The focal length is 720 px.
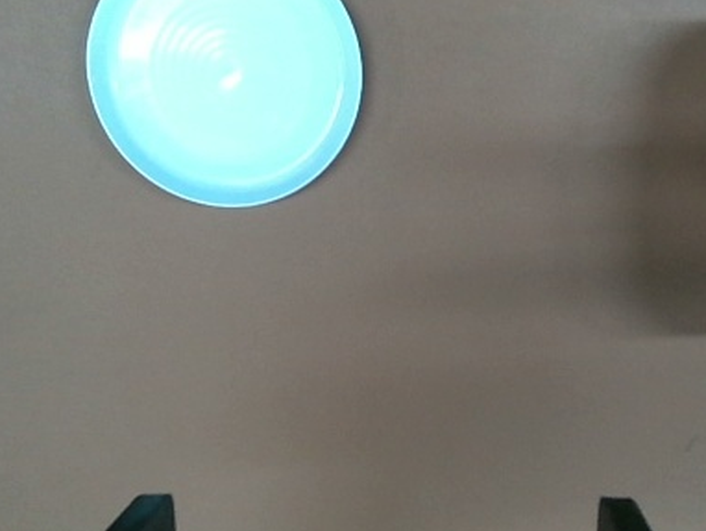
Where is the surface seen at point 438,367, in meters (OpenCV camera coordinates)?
(0.071, 0.083, 0.584)

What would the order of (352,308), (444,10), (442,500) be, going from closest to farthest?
1. (444,10)
2. (352,308)
3. (442,500)

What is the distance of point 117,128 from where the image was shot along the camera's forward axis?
519 mm

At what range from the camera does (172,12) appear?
0.507 metres

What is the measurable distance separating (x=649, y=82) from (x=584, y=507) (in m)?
0.372

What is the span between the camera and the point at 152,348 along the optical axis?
1.875 ft

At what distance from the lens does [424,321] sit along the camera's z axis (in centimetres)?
57.4

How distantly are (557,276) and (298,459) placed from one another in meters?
0.261

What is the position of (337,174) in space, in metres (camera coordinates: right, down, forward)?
(-0.010, -0.068, 0.544)

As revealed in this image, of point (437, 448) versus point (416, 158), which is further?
point (437, 448)

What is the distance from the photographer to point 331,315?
0.570 meters

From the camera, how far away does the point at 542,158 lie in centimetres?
54.6

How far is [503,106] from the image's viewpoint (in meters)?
0.535

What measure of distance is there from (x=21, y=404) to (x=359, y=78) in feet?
1.177

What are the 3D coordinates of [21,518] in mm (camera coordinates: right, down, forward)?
(-264, 203, 602)

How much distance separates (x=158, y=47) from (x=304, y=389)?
0.912 feet

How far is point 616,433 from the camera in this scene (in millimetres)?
607

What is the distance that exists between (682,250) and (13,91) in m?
0.521

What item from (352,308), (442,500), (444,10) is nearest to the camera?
(444,10)

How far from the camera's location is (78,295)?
55.9cm

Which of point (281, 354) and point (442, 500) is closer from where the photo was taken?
point (281, 354)

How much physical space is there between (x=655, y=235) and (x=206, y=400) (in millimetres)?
386

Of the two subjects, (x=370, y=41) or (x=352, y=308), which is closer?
(x=370, y=41)
